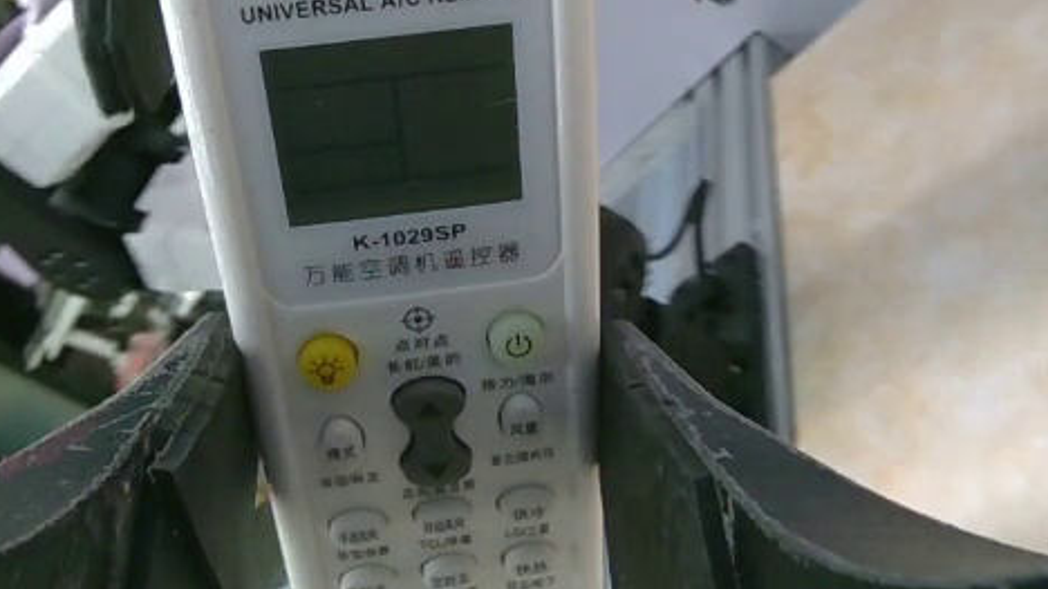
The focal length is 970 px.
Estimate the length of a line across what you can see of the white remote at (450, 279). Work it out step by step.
Actual span ≈ 4.5 cm
Edge pixels: (228, 300), (596, 266)
Apparent span = √((596 - 228)² + (300 - 266)²) = 370 px
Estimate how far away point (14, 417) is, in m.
4.449
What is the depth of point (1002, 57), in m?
0.475
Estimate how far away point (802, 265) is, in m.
0.529
